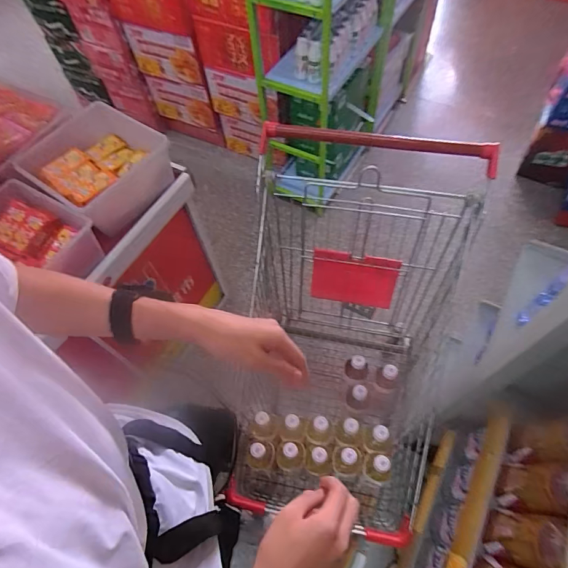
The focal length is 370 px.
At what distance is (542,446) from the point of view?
505mm

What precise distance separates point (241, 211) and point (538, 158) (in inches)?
57.24

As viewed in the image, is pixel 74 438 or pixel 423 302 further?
pixel 423 302

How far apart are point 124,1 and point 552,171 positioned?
2.016 m

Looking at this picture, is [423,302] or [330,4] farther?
[330,4]

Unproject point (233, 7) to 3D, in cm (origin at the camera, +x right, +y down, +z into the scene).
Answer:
(-18.3, -102.3, 148.5)

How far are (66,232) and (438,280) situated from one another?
0.907 m

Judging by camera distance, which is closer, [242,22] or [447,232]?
[447,232]

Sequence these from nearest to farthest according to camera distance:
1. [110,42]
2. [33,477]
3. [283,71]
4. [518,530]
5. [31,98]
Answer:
[33,477], [518,530], [31,98], [283,71], [110,42]

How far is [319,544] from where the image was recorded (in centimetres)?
35.2

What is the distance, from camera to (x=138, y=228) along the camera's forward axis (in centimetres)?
106.3

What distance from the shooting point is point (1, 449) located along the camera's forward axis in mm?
244

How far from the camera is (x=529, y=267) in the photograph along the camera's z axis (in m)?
0.790

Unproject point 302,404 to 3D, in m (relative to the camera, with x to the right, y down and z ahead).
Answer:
(0.054, 0.338, 1.017)

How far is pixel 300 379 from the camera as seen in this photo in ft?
3.429

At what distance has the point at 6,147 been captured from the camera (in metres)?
1.026

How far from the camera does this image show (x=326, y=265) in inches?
38.89

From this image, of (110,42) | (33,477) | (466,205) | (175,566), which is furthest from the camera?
(110,42)

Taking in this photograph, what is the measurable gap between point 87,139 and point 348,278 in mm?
827

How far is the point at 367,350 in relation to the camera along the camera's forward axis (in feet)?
3.719

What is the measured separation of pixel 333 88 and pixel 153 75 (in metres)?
1.007

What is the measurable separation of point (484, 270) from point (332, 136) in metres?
1.179

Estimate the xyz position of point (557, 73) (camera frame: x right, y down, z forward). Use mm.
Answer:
(1523, -1155, 2149)
